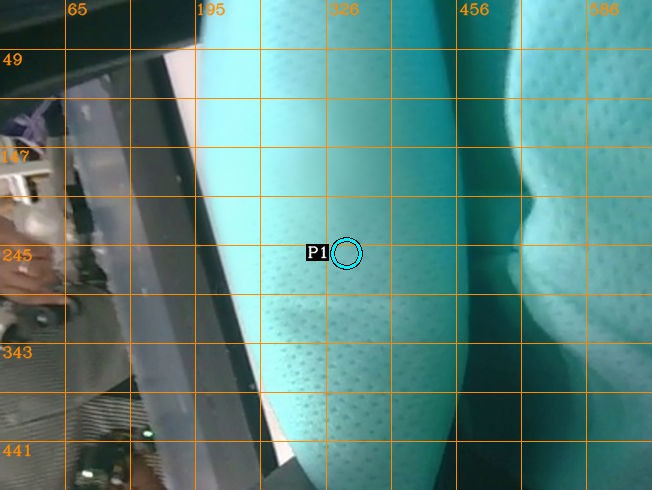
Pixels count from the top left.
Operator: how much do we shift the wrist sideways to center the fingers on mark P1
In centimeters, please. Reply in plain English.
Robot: For the fingers to line up with mark P1, the hand should shift 0.7 centimeters left.
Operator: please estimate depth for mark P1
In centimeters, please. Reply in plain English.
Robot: Mark P1 has a depth from the camera of 9.5 centimeters.
